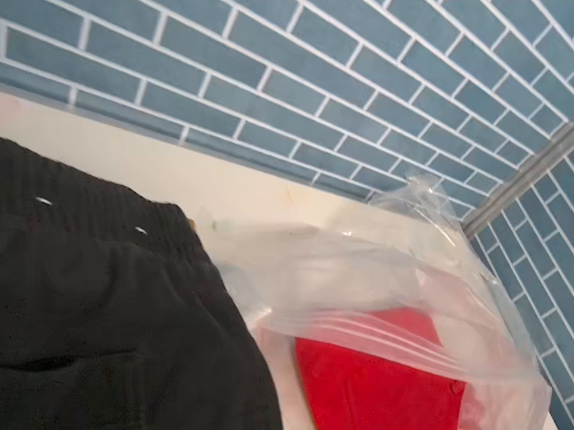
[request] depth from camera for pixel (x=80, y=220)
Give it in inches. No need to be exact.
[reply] Depth: 9 inches.
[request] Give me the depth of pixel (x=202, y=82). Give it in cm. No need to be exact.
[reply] I'd estimate 56 centimeters.
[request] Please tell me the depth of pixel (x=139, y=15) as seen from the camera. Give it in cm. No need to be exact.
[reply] Roughly 50 centimeters from the viewpoint.
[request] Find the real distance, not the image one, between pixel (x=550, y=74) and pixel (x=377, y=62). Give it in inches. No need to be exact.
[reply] 13 inches
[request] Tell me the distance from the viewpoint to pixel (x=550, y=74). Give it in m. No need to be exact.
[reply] I'd say 0.64 meters.
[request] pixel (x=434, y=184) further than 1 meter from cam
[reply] no
